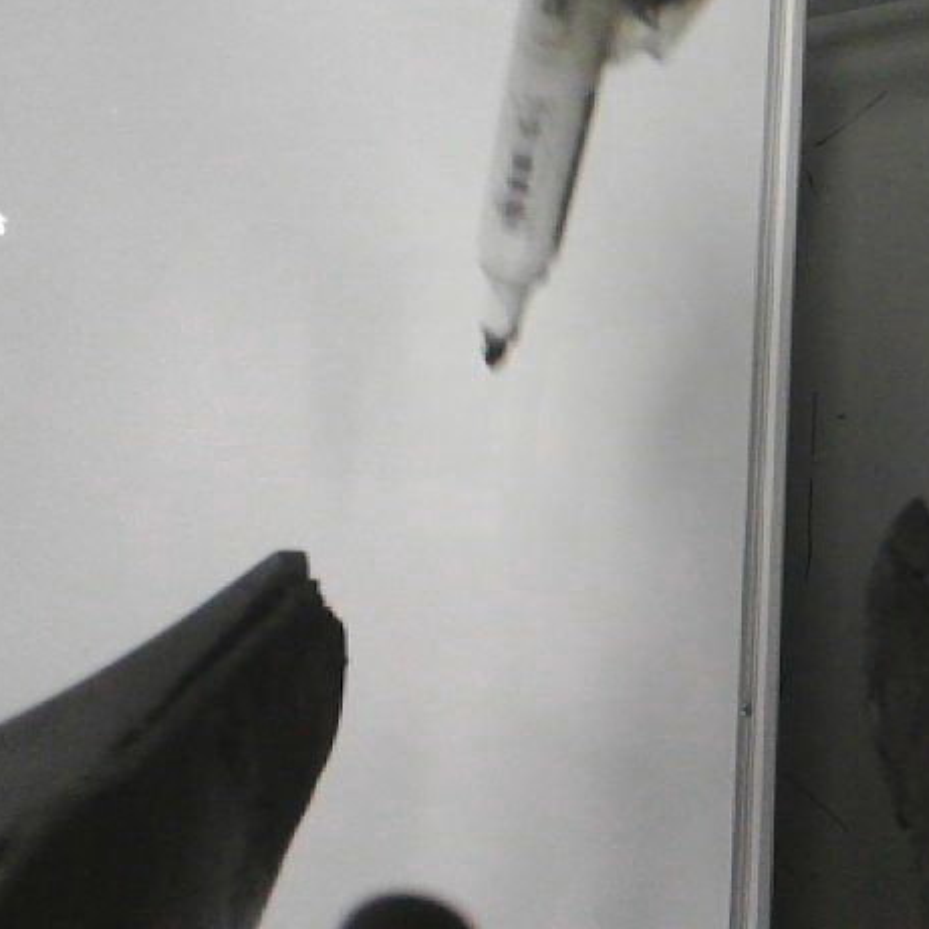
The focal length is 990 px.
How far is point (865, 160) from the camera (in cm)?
110.4
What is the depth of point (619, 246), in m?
0.358
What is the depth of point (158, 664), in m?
0.088
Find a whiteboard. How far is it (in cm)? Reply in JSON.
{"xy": [222, 164], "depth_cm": 32.0}
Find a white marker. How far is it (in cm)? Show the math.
Location: (571, 3)
Edge pixels: (496, 145), (576, 167)
Size in pixels = √((576 - 496)² + (167 - 145)²) = 83 px
True size ≈ 1.2 cm
Distance from the camera = focal length · true size / size in pixels = 990 · 1.2 / 83 = 14.3 cm
